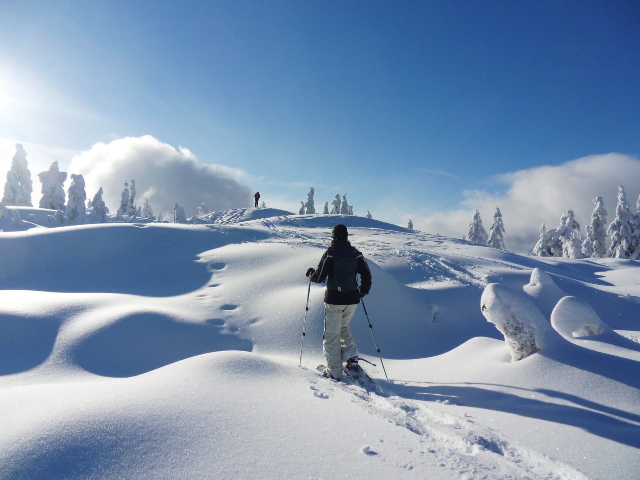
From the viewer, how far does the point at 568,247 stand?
3806cm

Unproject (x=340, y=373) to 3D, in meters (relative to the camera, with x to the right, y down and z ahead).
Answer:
(0.33, 2.19, 5.24)

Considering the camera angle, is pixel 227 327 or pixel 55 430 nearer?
pixel 55 430

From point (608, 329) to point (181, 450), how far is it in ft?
20.7

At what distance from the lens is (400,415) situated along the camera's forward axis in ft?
12.1

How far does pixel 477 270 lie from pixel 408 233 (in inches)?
651

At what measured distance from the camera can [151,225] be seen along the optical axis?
51.9 feet

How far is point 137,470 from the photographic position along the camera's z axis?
6.94ft

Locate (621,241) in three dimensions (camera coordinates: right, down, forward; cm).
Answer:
(3451, 21, 3659)

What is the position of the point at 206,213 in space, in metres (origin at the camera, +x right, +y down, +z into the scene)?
(-24.98, -5.84, 70.25)

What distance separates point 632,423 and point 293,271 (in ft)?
25.8

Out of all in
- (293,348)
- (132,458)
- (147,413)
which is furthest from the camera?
(293,348)

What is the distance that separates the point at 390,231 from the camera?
2830 cm

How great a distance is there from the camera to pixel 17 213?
2317 centimetres

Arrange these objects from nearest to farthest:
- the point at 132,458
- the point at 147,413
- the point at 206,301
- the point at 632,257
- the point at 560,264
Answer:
1. the point at 132,458
2. the point at 147,413
3. the point at 206,301
4. the point at 560,264
5. the point at 632,257

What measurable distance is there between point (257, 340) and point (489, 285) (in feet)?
15.8

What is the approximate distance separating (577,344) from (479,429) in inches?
91.8

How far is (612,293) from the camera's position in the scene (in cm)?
1195

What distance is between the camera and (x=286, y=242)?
16.0m

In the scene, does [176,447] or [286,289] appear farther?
[286,289]

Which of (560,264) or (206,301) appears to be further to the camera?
(560,264)

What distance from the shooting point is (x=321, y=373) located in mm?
5500

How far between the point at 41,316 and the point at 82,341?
4.29ft
